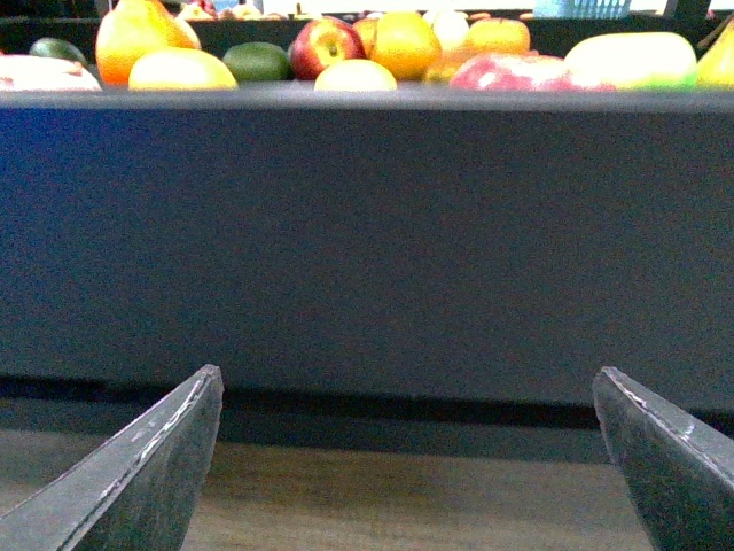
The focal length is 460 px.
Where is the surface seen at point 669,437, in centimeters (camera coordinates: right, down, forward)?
(5.2, 2.7, 7.7)

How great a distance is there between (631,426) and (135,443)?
8.9 cm

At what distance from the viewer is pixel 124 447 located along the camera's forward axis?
7.2 centimetres

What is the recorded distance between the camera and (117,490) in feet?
0.21

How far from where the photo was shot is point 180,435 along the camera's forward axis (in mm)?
80

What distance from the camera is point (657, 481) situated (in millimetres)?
81

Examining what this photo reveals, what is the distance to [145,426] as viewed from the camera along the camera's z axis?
0.251ft

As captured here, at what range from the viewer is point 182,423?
81 millimetres

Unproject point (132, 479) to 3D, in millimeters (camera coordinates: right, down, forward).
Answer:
(-35, 30, 68)

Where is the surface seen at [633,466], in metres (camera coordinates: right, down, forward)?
(0.051, 0.036, 0.087)

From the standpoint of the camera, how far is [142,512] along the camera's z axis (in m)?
0.07

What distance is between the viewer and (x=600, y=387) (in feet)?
0.33

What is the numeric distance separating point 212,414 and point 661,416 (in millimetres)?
86

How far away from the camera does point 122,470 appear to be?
2.65 inches
